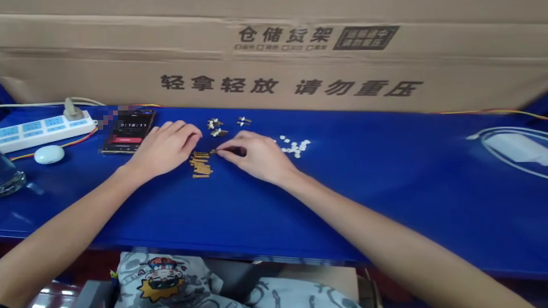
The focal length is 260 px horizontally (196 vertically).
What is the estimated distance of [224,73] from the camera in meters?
0.478

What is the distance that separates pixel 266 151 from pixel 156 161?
0.164m

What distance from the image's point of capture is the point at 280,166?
394mm

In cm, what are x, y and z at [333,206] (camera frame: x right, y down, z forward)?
(6.7, 8.6, 35.7)

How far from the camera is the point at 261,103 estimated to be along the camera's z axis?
56.7 centimetres

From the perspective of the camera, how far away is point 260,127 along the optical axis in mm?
601

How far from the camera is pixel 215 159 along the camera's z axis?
43.7 centimetres

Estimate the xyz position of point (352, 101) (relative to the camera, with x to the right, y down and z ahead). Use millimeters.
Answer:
(150, -144, 609)

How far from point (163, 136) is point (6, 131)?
327 mm

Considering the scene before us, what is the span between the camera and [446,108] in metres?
0.660

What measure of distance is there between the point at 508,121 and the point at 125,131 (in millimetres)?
787

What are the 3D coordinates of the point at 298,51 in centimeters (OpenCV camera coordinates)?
(3.6, -22.4, 45.9)

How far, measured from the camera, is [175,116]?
515 millimetres

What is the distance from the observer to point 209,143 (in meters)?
0.465

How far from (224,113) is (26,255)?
46.6cm

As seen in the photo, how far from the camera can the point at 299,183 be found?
38.2 cm
